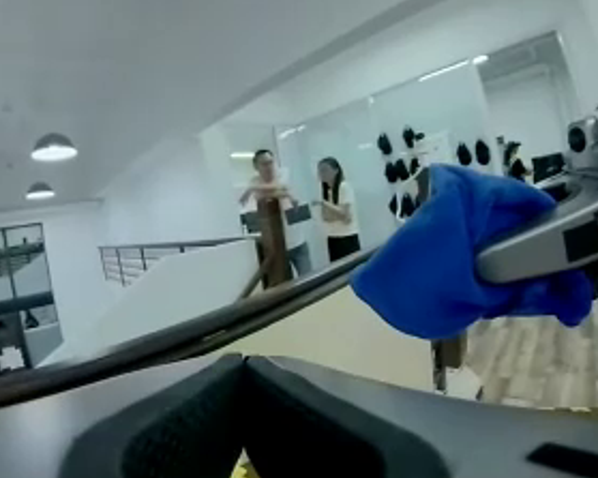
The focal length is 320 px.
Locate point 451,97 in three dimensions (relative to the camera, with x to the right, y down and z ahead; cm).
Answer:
(169.5, -147.7, 323.7)

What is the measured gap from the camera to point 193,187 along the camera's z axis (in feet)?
12.18

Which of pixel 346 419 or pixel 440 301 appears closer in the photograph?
pixel 346 419

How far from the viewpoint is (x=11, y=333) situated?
4.91m

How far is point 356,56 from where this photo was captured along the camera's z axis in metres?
3.56

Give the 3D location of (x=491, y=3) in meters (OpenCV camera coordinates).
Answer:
(2.044, -2.254, 2.591)

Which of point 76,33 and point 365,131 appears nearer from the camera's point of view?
point 76,33

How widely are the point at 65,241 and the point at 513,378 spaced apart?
6838 mm

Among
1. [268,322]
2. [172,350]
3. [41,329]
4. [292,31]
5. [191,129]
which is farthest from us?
[41,329]

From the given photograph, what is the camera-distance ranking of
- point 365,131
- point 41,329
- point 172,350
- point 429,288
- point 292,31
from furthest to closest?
1. point 41,329
2. point 365,131
3. point 292,31
4. point 172,350
5. point 429,288

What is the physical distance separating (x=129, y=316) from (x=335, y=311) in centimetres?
153.0

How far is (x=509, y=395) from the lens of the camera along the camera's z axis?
219.5 centimetres

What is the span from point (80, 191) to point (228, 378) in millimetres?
6495

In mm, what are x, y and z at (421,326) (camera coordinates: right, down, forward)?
(80, 57, 209)

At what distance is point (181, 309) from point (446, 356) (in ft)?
5.52

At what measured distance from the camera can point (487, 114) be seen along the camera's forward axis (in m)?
3.05

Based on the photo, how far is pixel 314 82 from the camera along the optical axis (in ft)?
13.26

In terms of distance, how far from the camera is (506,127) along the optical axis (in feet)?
10.66

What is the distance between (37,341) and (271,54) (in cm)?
671.5

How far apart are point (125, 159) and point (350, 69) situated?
334.4 centimetres

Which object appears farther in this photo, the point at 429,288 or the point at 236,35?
the point at 236,35

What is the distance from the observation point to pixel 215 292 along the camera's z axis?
233.8 cm

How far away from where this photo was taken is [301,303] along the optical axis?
76.5 cm
